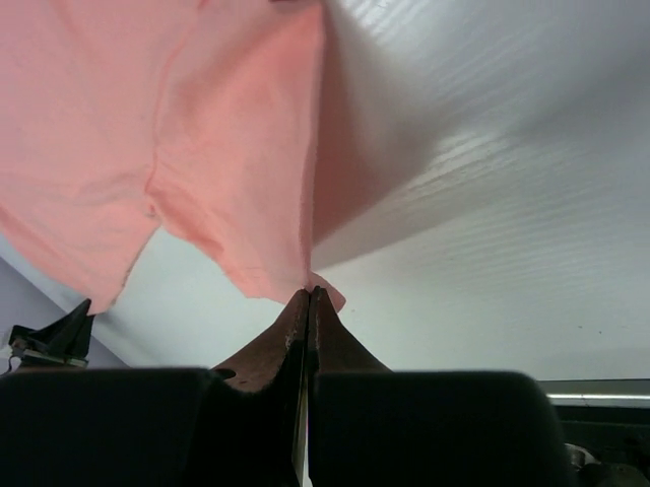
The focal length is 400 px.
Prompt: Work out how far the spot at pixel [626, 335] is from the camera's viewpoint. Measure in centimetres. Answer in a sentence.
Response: From the viewpoint of this photo, the spot at pixel [626, 335] is 18.2 cm away.

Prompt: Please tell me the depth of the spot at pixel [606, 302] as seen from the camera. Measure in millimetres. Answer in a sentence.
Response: From the lens, the spot at pixel [606, 302] is about 176 mm away.

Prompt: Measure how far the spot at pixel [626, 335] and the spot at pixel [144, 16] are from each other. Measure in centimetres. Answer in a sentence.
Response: Taking depth into account, the spot at pixel [626, 335] and the spot at pixel [144, 16] are 26.9 cm apart.

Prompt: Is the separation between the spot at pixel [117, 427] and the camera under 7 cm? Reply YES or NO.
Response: YES.

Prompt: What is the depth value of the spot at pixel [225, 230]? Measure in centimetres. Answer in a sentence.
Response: The spot at pixel [225, 230] sits 27.3 cm from the camera.

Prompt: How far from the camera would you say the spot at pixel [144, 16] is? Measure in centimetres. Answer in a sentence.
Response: The spot at pixel [144, 16] appears at a camera distance of 18.8 cm.

